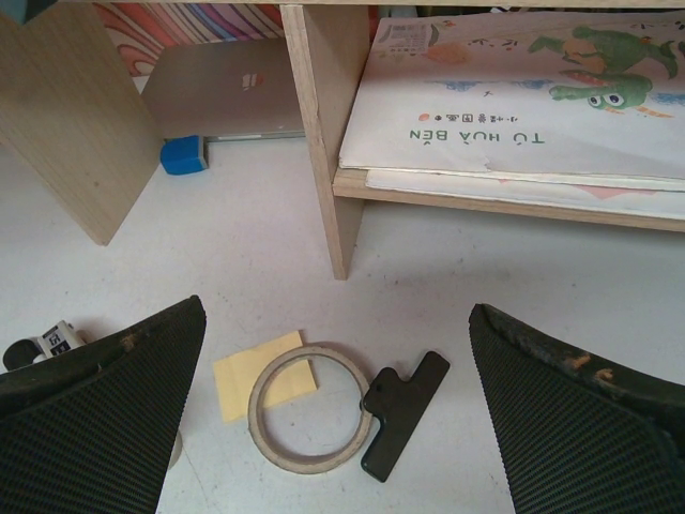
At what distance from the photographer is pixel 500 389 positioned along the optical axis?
0.12 metres

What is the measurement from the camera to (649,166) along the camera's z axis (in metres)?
0.25

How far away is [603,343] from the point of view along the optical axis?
0.33m

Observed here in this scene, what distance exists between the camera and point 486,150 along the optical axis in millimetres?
270

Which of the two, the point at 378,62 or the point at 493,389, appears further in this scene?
the point at 378,62

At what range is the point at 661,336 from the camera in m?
0.33

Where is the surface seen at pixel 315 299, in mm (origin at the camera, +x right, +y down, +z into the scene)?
(-23, 34, 378)

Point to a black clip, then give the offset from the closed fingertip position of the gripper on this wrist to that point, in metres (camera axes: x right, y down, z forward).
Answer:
[401, 412], offset (0.045, 0.092, 0.158)

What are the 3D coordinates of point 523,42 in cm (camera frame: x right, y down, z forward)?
(14.2, -17.1, 32.8)

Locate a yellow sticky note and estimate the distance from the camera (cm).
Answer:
[255,372], 34.1 cm

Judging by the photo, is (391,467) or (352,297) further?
(352,297)

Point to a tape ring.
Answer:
[310, 407]

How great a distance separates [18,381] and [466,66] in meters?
0.33

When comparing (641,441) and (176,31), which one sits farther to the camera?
(176,31)

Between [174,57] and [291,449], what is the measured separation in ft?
1.85

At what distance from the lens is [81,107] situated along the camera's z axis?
37.8cm

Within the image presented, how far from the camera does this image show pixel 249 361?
0.35 meters

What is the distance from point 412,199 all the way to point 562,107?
118 millimetres

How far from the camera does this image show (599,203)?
0.824 ft

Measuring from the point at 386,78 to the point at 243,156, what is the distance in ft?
0.74
